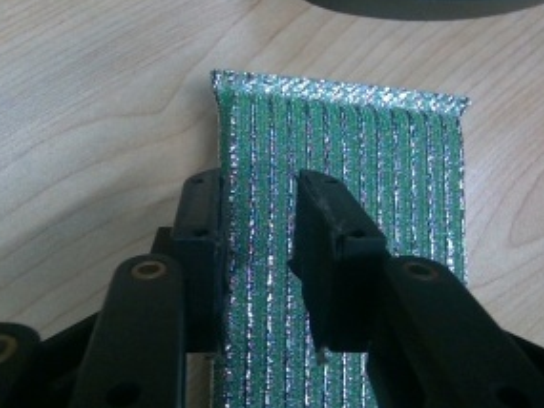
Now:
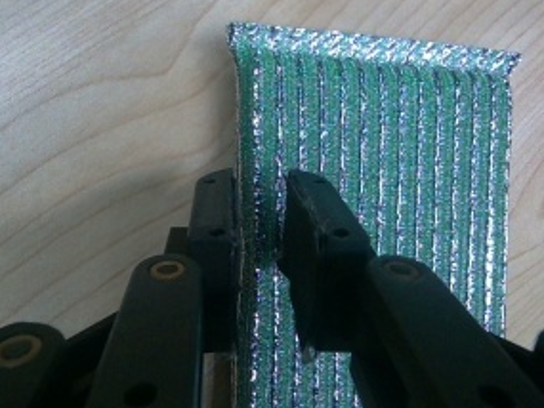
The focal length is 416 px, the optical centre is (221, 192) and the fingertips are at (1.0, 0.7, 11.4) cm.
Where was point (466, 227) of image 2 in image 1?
[427, 248]
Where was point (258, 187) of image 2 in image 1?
[234, 204]
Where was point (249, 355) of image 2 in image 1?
[224, 356]
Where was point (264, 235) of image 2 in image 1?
[239, 245]
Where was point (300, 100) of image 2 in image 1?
[271, 132]
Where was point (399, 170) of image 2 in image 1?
[361, 194]
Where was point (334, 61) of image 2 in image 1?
[302, 102]
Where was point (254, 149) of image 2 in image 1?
[231, 173]
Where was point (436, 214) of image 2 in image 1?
[397, 235]
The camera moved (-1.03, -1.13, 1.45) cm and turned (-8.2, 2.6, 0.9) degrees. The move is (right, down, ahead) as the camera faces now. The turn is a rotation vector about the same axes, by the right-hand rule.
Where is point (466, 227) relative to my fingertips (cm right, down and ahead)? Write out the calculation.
In image 1: (427, 248)
Lens distortion: small
With the camera's turn undone = (427, 248) rotated by (8.2, -2.6, -0.9) degrees = (403, 185)
Disparity in x = 403 - 466 = -63 px
Pixels from centre = 403 - 221 = 182 px
Depth = (focal length * move right - pixels from centre * move ahead) / disparity = (416 * (-1.03) - 182 * 1.45) / (-63) = (-428.48 - 263.9) / (-63) = -692.38 / (-63) = 11.0 cm
Right of the camera = (x - centre x) * depth / focal length = (466 - 221) * 11.0 / 416 = 6.5 cm
Down from the camera = (y - centre y) * depth / focal length = (227 - 192) * 11.0 / 416 = 0.9 cm
From the fingertips = (right, down, depth) - fingertips = (6.5, 0.9, 11.0) - (1.0, 0.7, 11.4) = (5.5, 0.2, -0.4) cm
If I closed now, would that point be between the fingertips? no
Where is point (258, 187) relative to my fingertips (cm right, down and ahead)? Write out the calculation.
In image 1: (234, 204)
Lens distortion: small
With the camera's turn undone = (234, 204) rotated by (8.2, -2.6, -0.9) degrees = (215, 144)
Disparity in x = 215 - 258 = -43 px
Pixels from centre = 215 - 221 = -6 px
Depth = (focal length * move right - pixels from centre * move ahead) / disparity = (416 * (-1.03) - (-6) * 1.45) / (-43) = (-428.48 - (-8.7)) / (-43) = -419.78 / (-43) = 9.8 cm
Right of the camera = (x - centre x) * depth / focal length = (258 - 221) * 9.8 / 416 = 0.9 cm
Down from the camera = (y - centre y) * depth / focal length = (187 - 192) * 9.8 / 416 = -0.1 cm
From the fingertips = (right, down, depth) - fingertips = (0.9, -0.1, 9.8) - (1.0, 0.7, 11.4) = (-0.1, -0.8, -1.6) cm
If I closed now, would that point be between the fingertips? maybe
